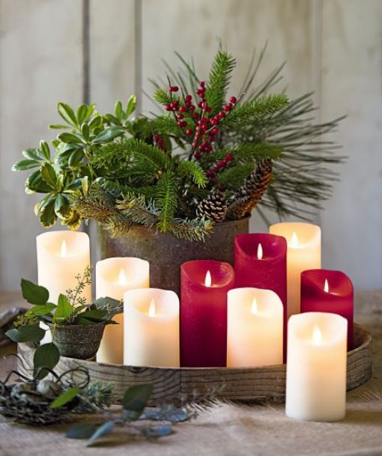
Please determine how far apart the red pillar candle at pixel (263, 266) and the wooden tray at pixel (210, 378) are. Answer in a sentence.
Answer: The estimated distance from the wooden tray at pixel (210, 378) to the red pillar candle at pixel (263, 266) is 0.18 m.
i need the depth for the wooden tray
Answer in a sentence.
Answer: Looking through the camera, the wooden tray is about 1.58 m away.
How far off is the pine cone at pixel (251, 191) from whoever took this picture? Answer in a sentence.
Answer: Measured from the camera, the pine cone at pixel (251, 191) is 1.77 m away.
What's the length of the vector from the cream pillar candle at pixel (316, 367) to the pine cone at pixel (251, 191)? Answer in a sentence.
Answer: A straight line from the cream pillar candle at pixel (316, 367) to the pine cone at pixel (251, 191) would be 0.35 m long.
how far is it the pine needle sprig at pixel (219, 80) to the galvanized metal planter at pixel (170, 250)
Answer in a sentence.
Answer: As the crow flies, the pine needle sprig at pixel (219, 80) to the galvanized metal planter at pixel (170, 250) is 0.29 m.
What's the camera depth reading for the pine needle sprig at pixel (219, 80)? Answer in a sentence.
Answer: Judging by eye, the pine needle sprig at pixel (219, 80) is 1.86 m from the camera.
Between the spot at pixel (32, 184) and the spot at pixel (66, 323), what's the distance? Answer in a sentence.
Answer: The distance of the spot at pixel (32, 184) from the spot at pixel (66, 323) is about 0.26 m.
